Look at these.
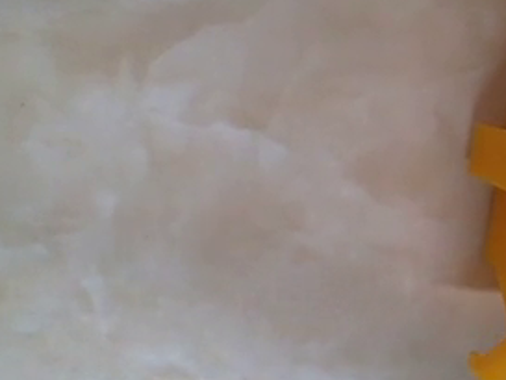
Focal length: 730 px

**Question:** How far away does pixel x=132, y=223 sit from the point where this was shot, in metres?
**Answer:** Approximately 0.194 meters.

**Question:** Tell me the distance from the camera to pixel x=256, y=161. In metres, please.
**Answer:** Approximately 0.194 meters.

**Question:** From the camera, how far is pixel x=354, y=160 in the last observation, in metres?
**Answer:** Approximately 0.197 meters.

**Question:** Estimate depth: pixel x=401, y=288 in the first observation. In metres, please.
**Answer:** Approximately 0.205 meters.

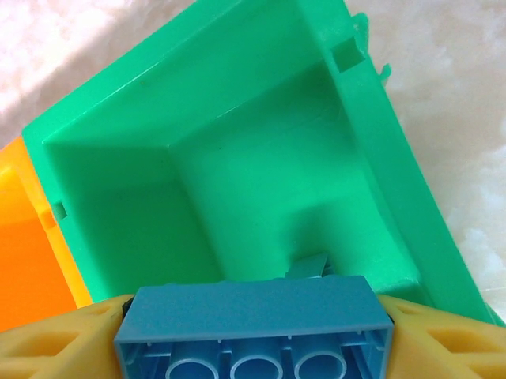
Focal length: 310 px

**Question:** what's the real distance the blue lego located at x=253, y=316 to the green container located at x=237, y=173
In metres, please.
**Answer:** Approximately 0.110 meters.

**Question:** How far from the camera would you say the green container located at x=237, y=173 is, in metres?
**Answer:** Approximately 0.172 meters.

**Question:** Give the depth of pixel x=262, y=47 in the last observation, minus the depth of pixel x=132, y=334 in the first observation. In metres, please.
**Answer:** -0.090 meters.

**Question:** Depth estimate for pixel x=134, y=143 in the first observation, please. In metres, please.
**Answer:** Approximately 0.191 meters.

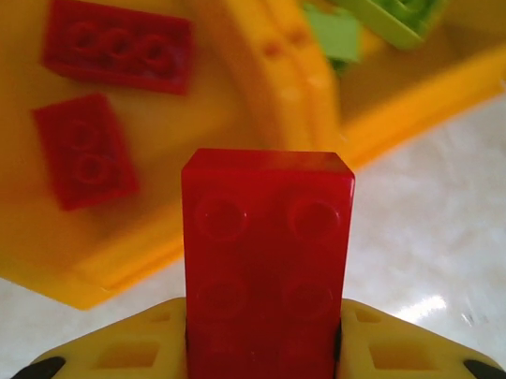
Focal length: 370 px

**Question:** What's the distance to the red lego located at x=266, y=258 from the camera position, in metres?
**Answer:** Approximately 0.072 meters.

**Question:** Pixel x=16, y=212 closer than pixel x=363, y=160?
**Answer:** Yep.

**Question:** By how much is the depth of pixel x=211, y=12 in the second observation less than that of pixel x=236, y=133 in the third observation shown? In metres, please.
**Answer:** 0.109 meters.

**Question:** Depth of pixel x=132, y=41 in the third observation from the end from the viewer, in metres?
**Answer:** Approximately 0.186 meters.

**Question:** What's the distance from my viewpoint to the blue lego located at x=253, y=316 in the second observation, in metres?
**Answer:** Approximately 0.069 meters.

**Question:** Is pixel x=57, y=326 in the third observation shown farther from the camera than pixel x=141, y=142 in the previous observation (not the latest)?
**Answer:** Yep.

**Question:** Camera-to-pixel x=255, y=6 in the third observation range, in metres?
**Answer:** Approximately 0.119 meters.

